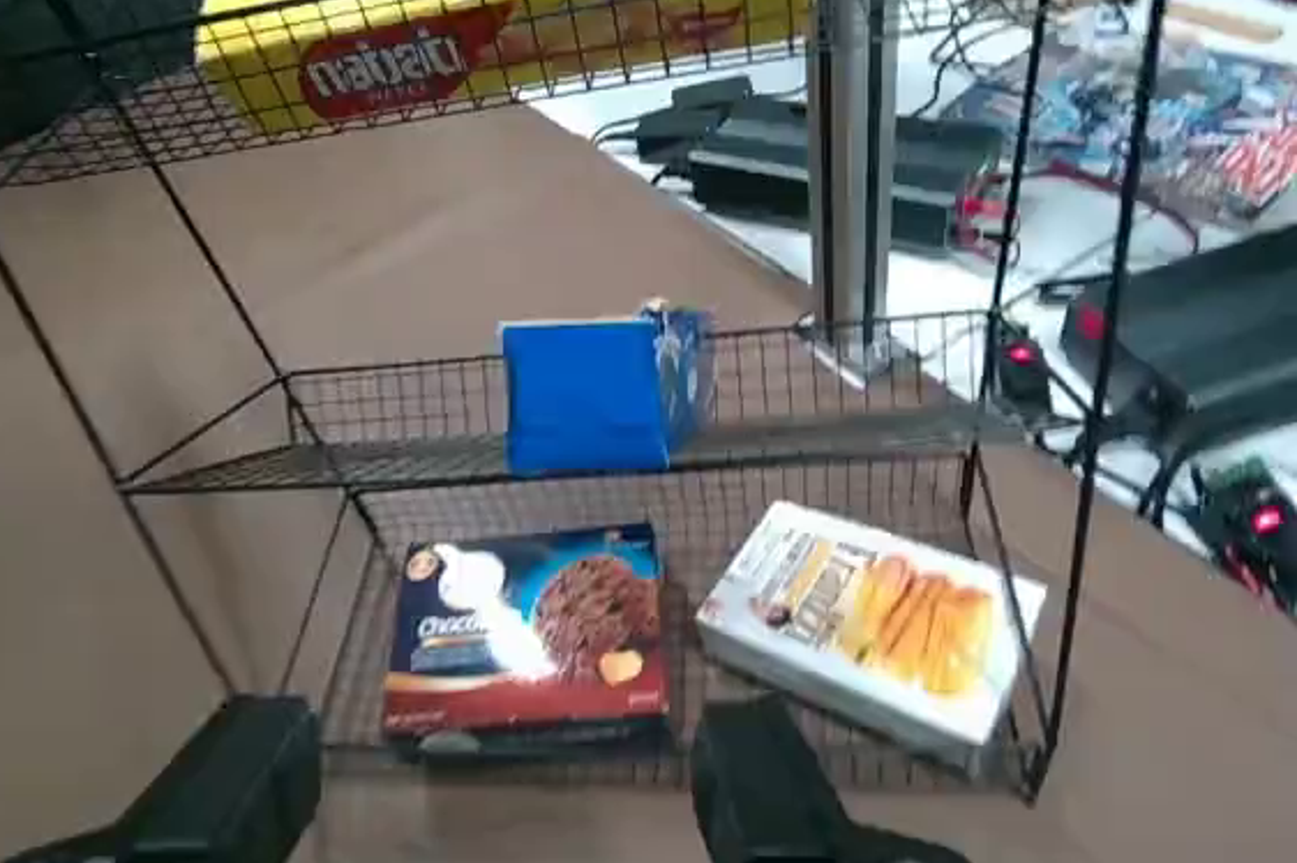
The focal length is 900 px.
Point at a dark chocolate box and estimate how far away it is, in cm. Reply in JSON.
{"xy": [525, 651], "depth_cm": 49.0}
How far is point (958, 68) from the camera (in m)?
0.915
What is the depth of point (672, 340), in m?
0.338
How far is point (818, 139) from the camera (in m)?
0.562
